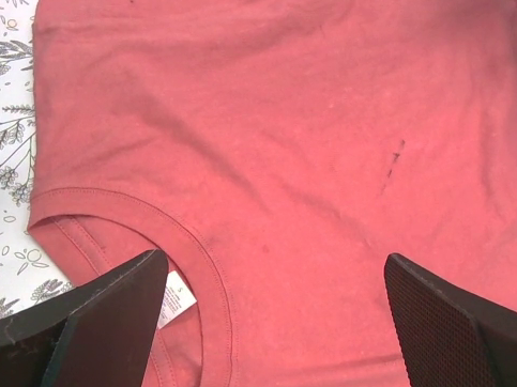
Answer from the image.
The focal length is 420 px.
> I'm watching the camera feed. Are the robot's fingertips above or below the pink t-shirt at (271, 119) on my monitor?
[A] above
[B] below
B
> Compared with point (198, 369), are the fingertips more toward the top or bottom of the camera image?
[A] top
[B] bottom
A
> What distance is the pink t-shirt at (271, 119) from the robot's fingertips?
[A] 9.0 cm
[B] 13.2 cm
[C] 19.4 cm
C
